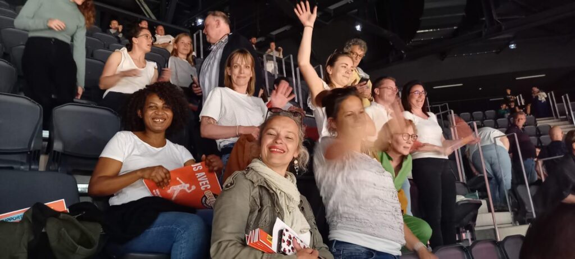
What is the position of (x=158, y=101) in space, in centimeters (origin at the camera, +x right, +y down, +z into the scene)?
(-64, -14, 209)

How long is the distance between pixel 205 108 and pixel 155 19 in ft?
28.0

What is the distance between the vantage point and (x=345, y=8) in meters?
11.0

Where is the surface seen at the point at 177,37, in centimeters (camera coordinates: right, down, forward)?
(-108, -90, 416)

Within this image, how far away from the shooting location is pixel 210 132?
82.3 inches

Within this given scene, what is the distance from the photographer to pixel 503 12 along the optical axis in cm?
989

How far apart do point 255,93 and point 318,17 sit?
30.1ft

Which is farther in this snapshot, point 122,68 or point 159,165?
point 122,68

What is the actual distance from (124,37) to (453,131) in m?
5.60

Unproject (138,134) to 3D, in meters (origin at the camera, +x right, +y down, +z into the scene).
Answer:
(-0.69, 0.02, 1.97)

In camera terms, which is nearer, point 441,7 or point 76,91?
point 76,91

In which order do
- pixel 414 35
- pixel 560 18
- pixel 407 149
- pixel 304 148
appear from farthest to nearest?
pixel 414 35
pixel 560 18
pixel 407 149
pixel 304 148

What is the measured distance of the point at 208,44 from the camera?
806 centimetres

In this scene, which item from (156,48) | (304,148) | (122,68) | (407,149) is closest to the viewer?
(304,148)

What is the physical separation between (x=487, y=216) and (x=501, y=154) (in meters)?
0.90

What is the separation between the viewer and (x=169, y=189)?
1678 millimetres

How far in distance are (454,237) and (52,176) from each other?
2.22m

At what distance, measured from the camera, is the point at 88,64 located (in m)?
3.67

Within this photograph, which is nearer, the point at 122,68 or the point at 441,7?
the point at 122,68

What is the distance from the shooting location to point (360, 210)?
1651 millimetres

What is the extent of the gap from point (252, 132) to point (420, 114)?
1.43 m

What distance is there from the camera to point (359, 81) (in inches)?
126

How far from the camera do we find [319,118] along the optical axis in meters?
2.11
